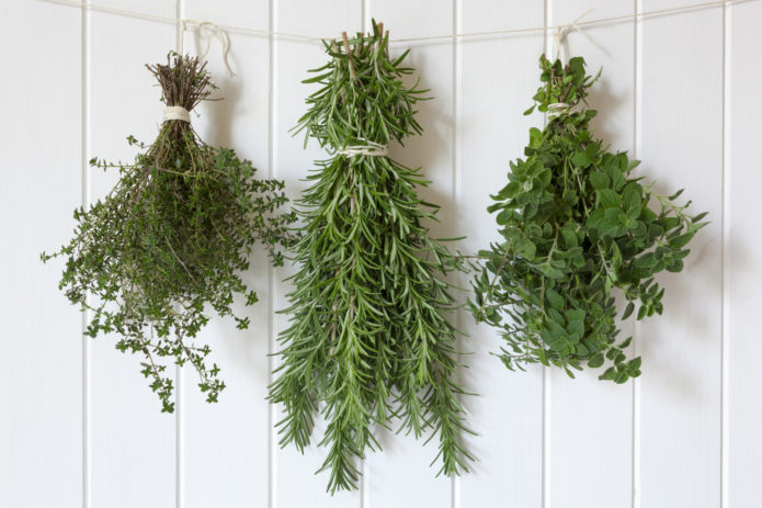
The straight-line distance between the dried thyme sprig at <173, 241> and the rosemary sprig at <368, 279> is 13.2 centimeters.
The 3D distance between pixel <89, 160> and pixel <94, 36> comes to 9.1 centimeters.
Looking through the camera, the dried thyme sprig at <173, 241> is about 40.7 centimeters away.
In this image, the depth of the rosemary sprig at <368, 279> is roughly 40.3 centimeters.
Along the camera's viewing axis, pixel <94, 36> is 45.0 centimeters out.
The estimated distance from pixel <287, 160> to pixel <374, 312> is 13.6 centimeters.
